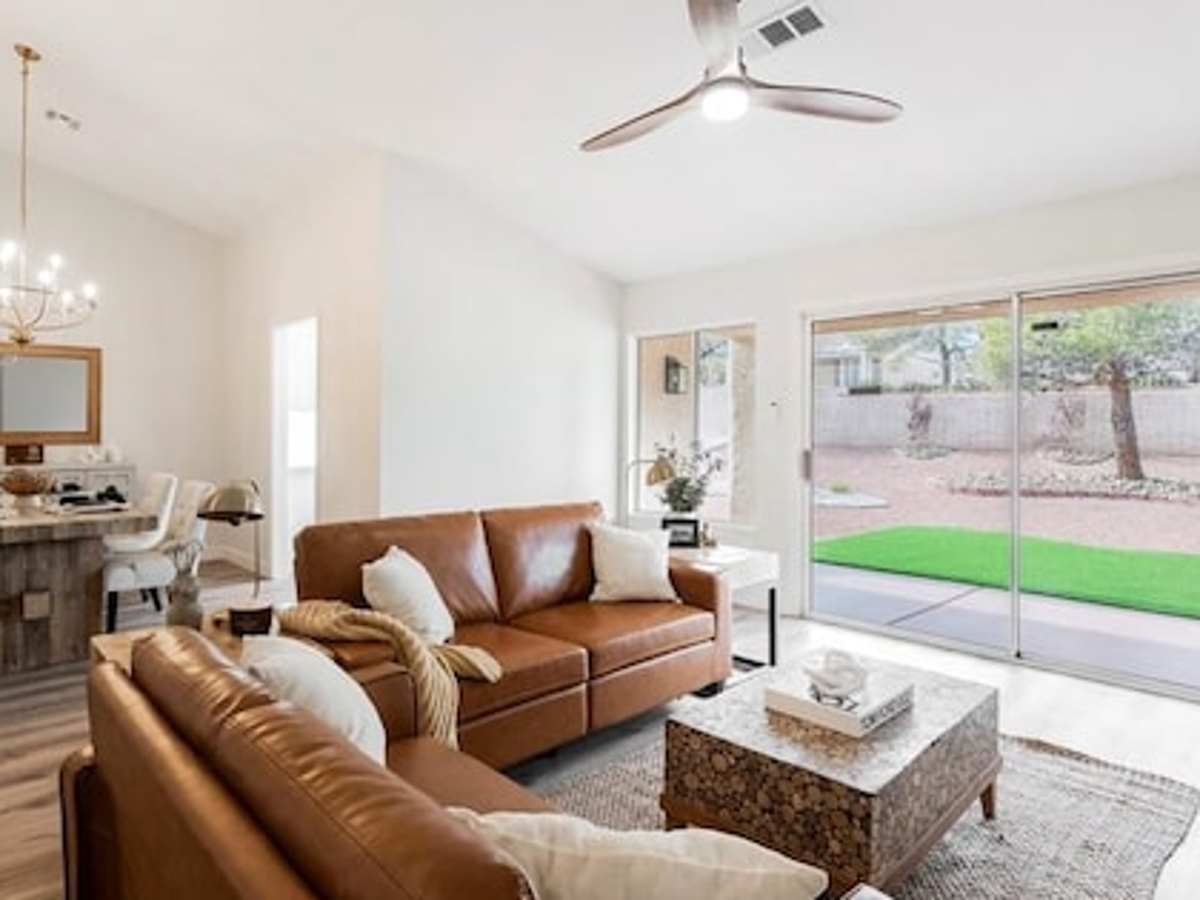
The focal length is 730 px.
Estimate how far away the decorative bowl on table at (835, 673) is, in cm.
221.9
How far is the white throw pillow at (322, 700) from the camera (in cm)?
162.9
